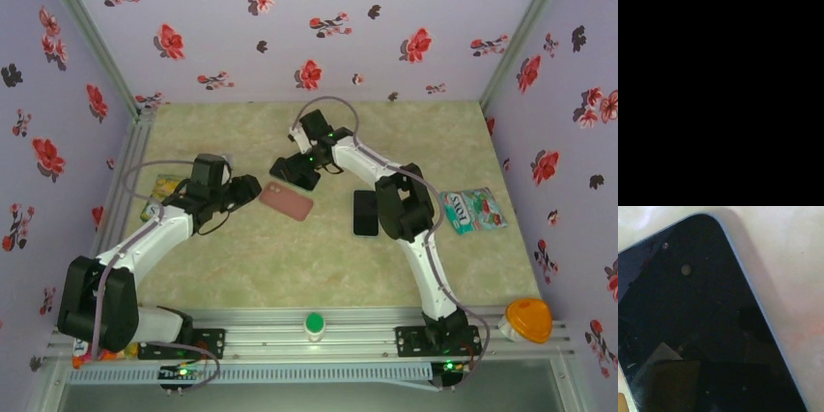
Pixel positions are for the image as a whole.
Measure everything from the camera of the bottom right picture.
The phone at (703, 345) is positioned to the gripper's left.
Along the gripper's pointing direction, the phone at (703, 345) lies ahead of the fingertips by 2.0 cm.
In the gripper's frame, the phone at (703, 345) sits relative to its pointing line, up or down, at 1.3 cm up.
